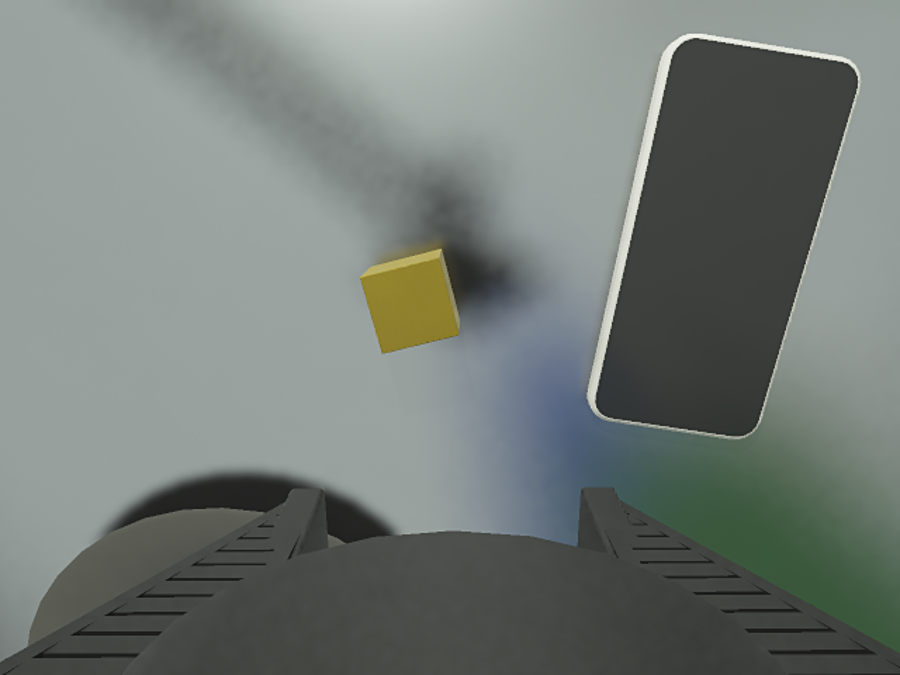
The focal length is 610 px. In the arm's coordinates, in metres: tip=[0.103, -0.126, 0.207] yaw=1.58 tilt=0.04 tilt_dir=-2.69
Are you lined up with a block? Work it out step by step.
Block: at (411, 301)
Spot straight below the gripper: (456, 342)
Error right in the image: about -0.016 m
Error up in the image: about 0.023 m
Image right, in the arm's axes = (cos(yaw), sin(yaw)) = (cos(1.58), sin(1.58)) = (-0.009, 1.000)
Image up, in the arm's axes = (-sin(yaw), cos(yaw)) = (-1.000, -0.009)
Move = error right * image right + error up * image up = -0.016 * (-0.009, 1.000) + 0.023 * (-1.000, -0.009) = (-0.023, -0.016) m
Target = tip + move = (0.103, -0.126) + (-0.023, -0.016) = (0.080, -0.142) m
Length of the move = sqrt((-0.023)^2 + (-0.016)^2) = 0.028 m
Lined up (within 0.02 m)? 0.028 >= 0.02, so no
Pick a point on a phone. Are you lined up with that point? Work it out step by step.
Phone: at (719, 232)
Spot straight below the gripper: (456, 342)
Error right in the image: about 0.103 m
Error up in the image: about 0.046 m
Image right, in the arm's axes = (cos(yaw), sin(yaw)) = (cos(1.58), sin(1.58)) = (-0.009, 1.000)
Image up, in the arm's axes = (-sin(yaw), cos(yaw)) = (-1.000, -0.009)
Move = error right * image right + error up * image up = 0.103 * (-0.009, 1.000) + 0.046 * (-1.000, -0.009) = (-0.047, 0.103) m
Target = tip + move = (0.103, -0.126) + (-0.047, 0.103) = (0.056, -0.023) m
Length of the move = sqrt((-0.047)^2 + 0.103^2) = 0.113 m
Lined up (within 0.02 m)? 0.113 >= 0.02, so no
